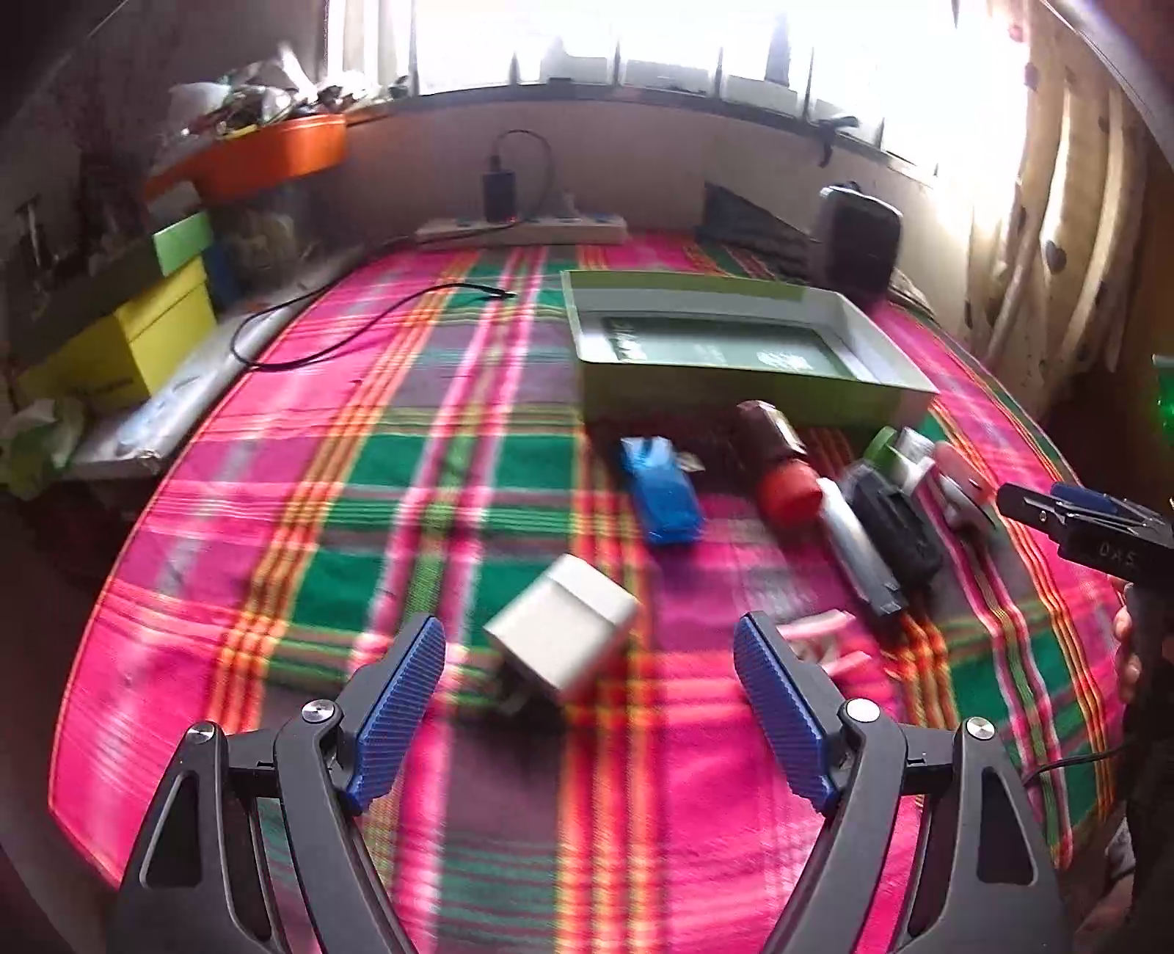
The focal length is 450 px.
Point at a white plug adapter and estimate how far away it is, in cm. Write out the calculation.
Position in the image: (562, 635)
Edge pixels: (526, 587), (604, 660)
Span in pixels = sqrt((604 - 526)^2 + (660 - 587)^2) = 107 px
True span: about 3.5 cm
Depth = focal length * true span / span in pixels = 450 * 3.5 / 107 = 14.7 cm
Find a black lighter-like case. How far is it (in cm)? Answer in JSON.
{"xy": [892, 536], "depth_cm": 16.8}
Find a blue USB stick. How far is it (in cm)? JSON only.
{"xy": [661, 489], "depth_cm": 18.5}
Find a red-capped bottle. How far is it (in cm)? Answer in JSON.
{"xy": [778, 470], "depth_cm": 18.1}
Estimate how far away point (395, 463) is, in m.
0.21
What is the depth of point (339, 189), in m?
0.47
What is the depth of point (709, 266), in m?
0.45
